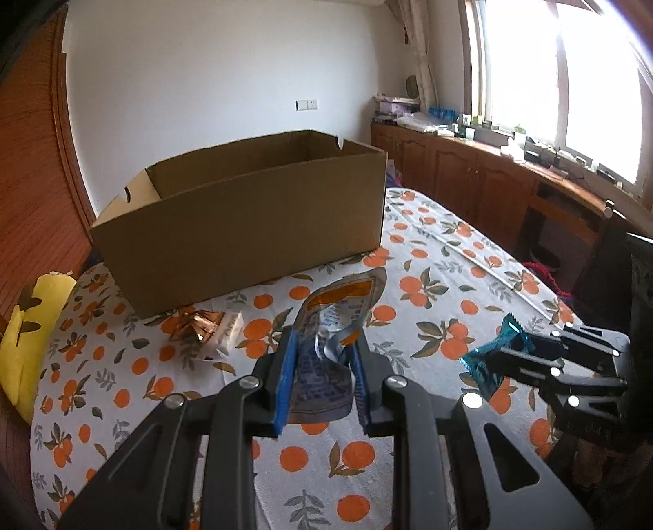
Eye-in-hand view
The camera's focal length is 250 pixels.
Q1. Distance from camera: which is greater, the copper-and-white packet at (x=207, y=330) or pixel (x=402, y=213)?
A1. Pixel (x=402, y=213).

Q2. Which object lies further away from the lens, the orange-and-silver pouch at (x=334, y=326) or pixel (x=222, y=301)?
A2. Pixel (x=222, y=301).

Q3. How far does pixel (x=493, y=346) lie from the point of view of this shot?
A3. 0.135 meters.

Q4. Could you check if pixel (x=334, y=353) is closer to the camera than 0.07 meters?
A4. No.

